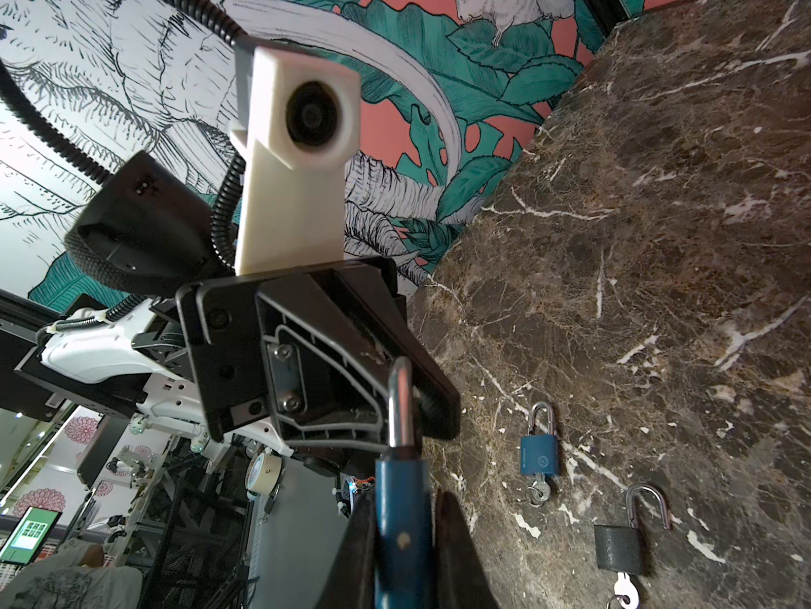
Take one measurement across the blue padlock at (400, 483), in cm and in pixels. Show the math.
Actual size ≈ 1.2 cm
Edges: (375, 483), (429, 483)
Size in the image = 429 - 375 = 54 px
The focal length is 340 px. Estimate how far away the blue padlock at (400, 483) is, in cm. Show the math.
Depth = focal length × actual size / size in the image = 340 × 1.2 / 54 = 7.6 cm
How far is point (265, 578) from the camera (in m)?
0.667
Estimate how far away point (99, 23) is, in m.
0.480
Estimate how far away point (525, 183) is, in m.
0.580
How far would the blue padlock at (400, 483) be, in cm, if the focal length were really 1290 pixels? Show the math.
Depth = focal length × actual size / size in the image = 1290 × 1.2 / 54 = 28.7 cm
